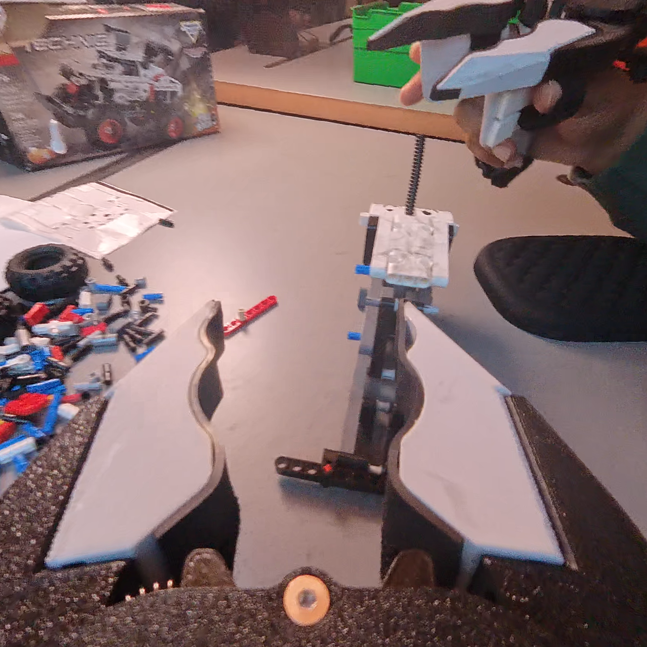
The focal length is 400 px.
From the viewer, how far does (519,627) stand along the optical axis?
48 mm

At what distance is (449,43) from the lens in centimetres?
27.5

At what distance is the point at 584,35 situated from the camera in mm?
230

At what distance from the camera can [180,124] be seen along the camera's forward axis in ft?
1.89

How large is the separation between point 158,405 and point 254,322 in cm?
21.4

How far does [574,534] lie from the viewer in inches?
2.47

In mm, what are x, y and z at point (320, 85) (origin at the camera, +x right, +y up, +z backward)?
(-4, 407, -718)

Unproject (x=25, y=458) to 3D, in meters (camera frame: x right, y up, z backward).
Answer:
(-0.158, -0.072, -0.206)

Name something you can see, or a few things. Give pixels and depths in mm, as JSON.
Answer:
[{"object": "black ribbed rod", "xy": [414, 171], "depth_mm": 302}, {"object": "green bin", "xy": [379, 67], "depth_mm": 717}, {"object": "grey table", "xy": [295, 161], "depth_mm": 548}]

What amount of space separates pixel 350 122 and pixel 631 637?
71.8 cm

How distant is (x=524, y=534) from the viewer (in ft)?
0.21

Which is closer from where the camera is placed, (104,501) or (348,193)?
(104,501)

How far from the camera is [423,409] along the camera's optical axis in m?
0.09

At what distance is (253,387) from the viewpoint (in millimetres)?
253

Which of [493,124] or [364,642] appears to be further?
[493,124]

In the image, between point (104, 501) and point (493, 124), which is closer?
point (104, 501)

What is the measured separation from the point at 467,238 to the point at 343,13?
120.68 inches

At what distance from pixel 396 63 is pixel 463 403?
0.77 m
